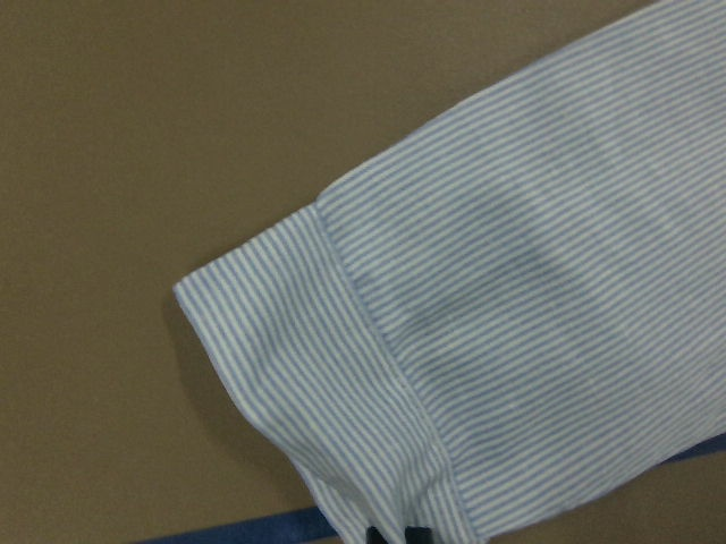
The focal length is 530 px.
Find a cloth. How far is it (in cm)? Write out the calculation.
Position in the image: (478, 337)
Opposite edges: (435, 119), (622, 483)
Span in the image = √((622 − 435)² + (483 − 119)²) = 409 px
Real span ≈ 12.3 cm
Depth = focal length × real span ÷ span in the image = 530 × 12.3 ÷ 409 = 15.9 cm
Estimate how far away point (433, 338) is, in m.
0.153
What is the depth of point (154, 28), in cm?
14.1
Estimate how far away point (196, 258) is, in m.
0.144
